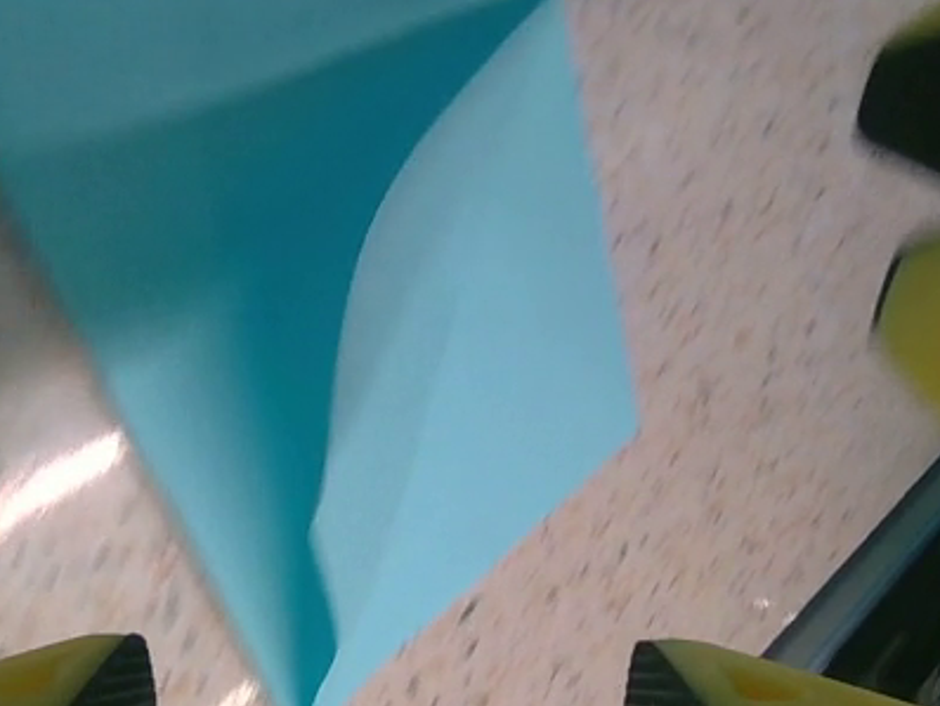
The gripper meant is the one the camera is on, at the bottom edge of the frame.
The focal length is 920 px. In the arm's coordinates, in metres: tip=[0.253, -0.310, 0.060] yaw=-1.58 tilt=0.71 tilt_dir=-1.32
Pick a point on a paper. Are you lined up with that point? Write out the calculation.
Paper: pixel (242, 34)
Where the gripper would land, going straight down: (162, 506)
Gap right in the image ~ 0.016 m
Gap up in the image ~ 0.064 m
Image right, in the arm's axes = (cos(yaw), sin(yaw)) = (cos(-1.58), sin(-1.58)) = (-0.009, -1.000)
Image up, in the arm's axes = (-sin(yaw), cos(yaw)) = (1.000, -0.009)
Move = gap right * image right + gap up * image up = 0.016 * (-0.009, -1.000) + 0.064 * (1.000, -0.009) = (0.064, -0.017) m
Goal = tip + move = (0.253, -0.310) + (0.064, -0.017) = (0.317, -0.327) m
Distance to move = sqrt(0.064**2 + (-0.017)**2) = 0.066 m
Lined up (within 0.02 m)? 0.066 >= 0.02, so no
